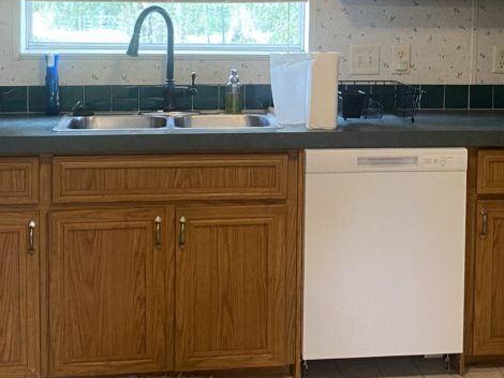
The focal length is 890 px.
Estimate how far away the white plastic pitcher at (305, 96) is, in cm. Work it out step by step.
Edges: (304, 52), (305, 128)
Real size ~ 28.0 cm
Apparent size = sqrt((305 - 304)**2 + (128 - 52)**2) = 76 px
Distance from the camera = focal length * real size / apparent size = 890 * 28.0 / 76 = 327.9 cm
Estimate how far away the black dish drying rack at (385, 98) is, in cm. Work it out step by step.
Edges: (338, 98), (421, 100)
Real size ~ 33.6 cm
Apparent size = sqrt((421 - 338)**2 + (100 - 98)**2) = 83 px
Distance from the camera = focal length * real size / apparent size = 890 * 33.6 / 83 = 360.3 cm
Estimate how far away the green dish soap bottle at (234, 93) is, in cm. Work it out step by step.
Edges: (234, 68), (234, 113)
Real size ~ 18.5 cm
Apparent size = 113 - 68 = 45 px
Distance from the camera = focal length * real size / apparent size = 890 * 18.5 / 45 = 365.9 cm
